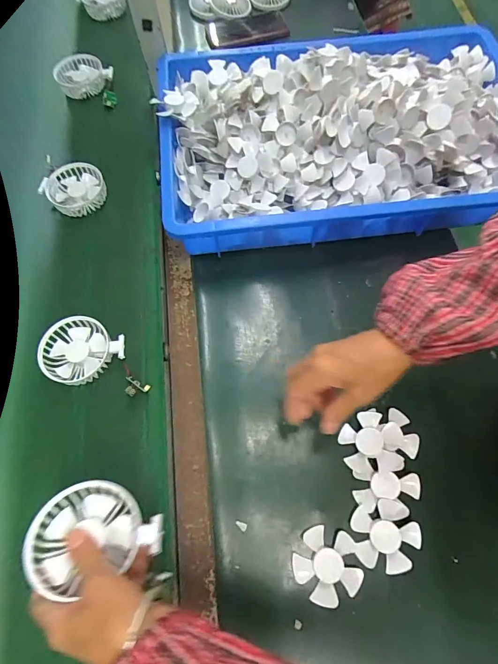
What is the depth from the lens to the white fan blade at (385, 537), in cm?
40.7
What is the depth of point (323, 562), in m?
0.397
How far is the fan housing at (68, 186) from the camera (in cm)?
61.1
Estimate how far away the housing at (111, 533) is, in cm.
32.5
